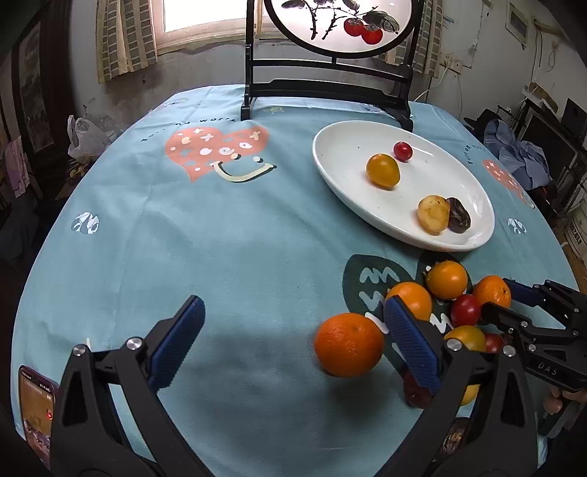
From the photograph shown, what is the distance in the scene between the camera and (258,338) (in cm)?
14.3

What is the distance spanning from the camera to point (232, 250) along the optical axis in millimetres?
187

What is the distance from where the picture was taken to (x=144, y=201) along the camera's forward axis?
213 millimetres

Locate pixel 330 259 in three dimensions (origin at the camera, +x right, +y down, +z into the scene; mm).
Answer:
(31, 23, 188)

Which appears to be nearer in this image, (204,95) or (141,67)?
(204,95)

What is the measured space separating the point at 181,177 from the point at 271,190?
112 mm

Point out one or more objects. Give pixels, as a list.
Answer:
- phone (35, 407)

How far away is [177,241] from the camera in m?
0.186

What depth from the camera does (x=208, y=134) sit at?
0.995ft

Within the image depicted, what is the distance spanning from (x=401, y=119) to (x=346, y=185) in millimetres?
327

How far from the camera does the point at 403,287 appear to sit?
0.144 metres

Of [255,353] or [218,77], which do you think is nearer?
[255,353]

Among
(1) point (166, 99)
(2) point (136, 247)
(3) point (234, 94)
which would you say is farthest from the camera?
(1) point (166, 99)

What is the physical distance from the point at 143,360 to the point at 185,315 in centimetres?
3.2

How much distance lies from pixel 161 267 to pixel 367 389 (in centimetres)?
18.7

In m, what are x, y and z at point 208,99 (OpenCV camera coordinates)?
(-0.204, -0.320, 0.450)

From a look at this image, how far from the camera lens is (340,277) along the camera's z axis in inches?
7.00

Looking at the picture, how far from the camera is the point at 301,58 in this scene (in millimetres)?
809
